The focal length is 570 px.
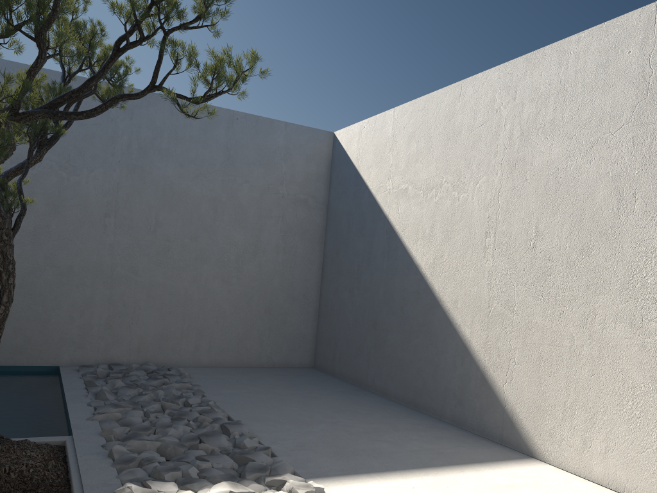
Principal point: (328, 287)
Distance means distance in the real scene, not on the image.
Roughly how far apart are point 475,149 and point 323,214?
2.50 meters

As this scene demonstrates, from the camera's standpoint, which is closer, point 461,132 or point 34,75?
point 34,75

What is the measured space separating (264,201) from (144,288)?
1593 mm

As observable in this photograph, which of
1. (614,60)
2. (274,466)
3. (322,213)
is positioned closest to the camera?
(274,466)

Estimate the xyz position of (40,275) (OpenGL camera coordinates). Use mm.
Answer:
(-2686, 118, -5298)

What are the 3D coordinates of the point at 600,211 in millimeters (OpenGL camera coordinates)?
(1629, 456, -3402)

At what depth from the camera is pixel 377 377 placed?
5429mm

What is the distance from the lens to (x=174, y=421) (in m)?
3.78

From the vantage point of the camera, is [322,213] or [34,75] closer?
[34,75]

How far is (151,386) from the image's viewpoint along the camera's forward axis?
4.79 meters

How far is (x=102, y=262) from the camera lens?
554cm

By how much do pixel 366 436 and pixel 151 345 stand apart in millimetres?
2857

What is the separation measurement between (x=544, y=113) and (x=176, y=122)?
3.62 meters

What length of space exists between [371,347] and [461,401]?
1.37 m

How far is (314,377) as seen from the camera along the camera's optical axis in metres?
6.01

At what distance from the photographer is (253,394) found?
4.89m

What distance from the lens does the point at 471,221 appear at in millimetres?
4402

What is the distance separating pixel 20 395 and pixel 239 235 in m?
2.67

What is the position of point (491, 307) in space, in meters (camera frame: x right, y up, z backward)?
(1.19, -0.15, -4.15)

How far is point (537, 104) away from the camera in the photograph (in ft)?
12.8

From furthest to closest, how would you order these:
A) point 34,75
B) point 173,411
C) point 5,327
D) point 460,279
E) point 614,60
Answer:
point 5,327 → point 460,279 → point 173,411 → point 614,60 → point 34,75

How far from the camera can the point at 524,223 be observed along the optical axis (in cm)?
392

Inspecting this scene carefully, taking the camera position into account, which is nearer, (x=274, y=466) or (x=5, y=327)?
(x=274, y=466)
